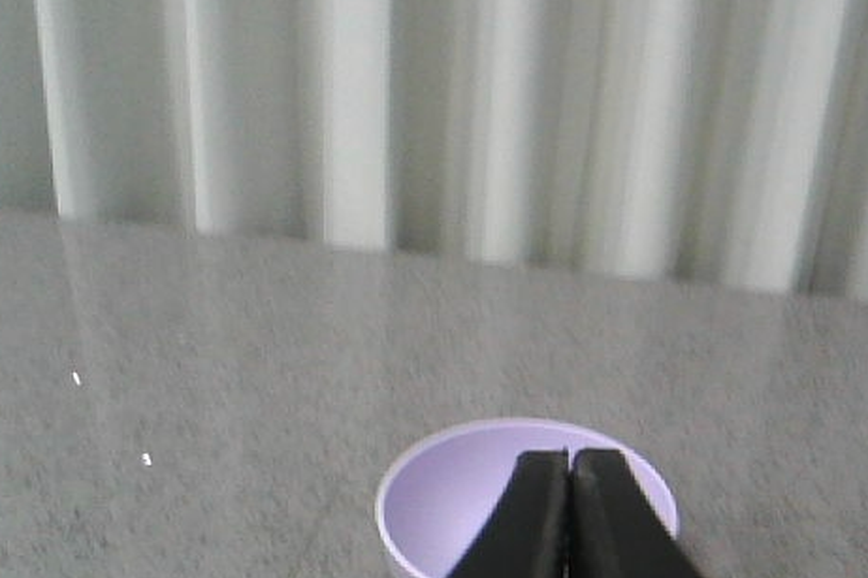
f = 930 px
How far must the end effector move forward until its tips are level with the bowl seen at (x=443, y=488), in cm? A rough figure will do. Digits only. 29
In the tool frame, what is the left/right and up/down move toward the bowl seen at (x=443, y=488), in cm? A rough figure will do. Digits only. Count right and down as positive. (-6, 19)
